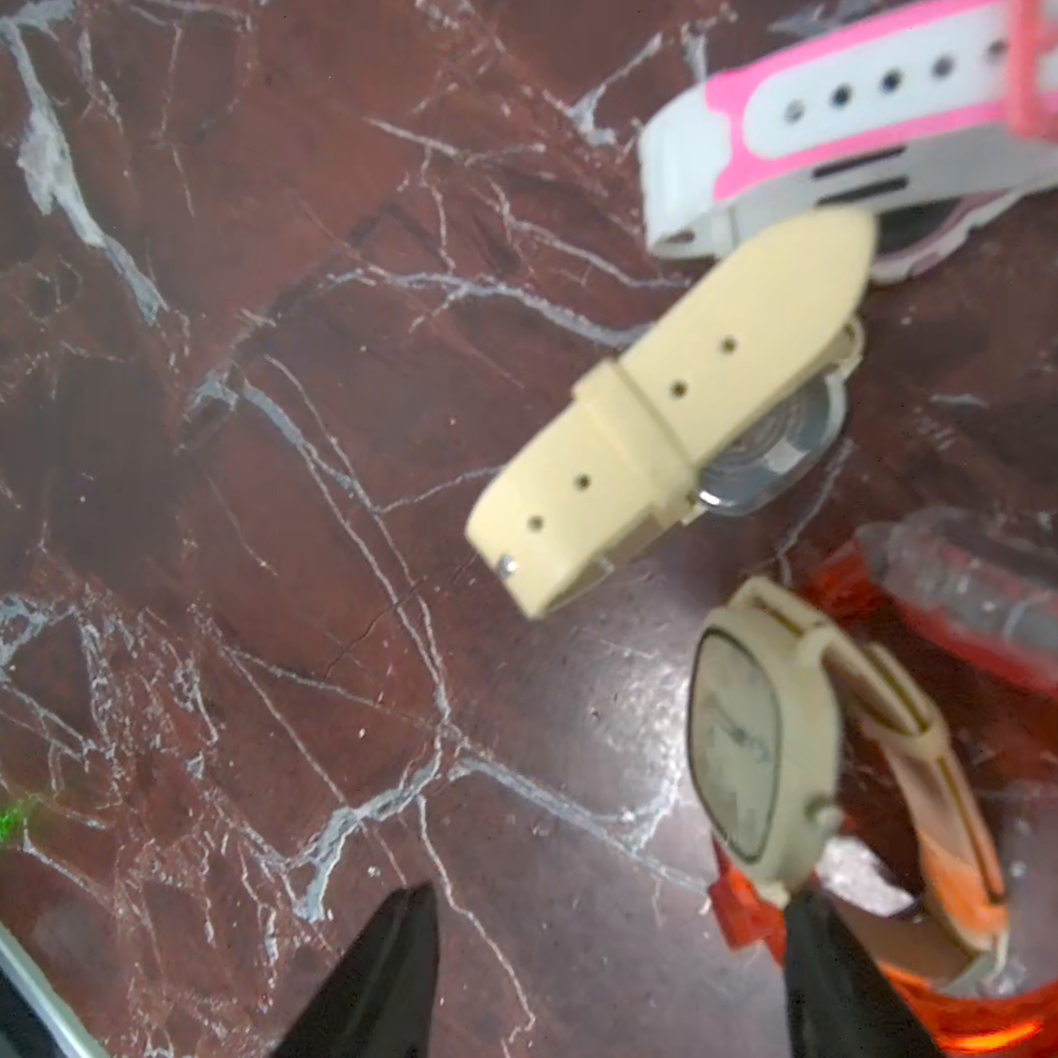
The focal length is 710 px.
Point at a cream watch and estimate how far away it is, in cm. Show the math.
Location: (705, 416)
Opposite edges: (503, 581), (867, 280)
Size in the image = sqrt((867 - 503)^2 + (581 - 280)^2) = 472 px
True size ≈ 5.1 cm
Depth = focal length * true size / size in the image = 710 * 5.1 / 472 = 7.7 cm
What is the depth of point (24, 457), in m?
0.219
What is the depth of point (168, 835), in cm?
22.0
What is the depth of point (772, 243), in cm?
7.5
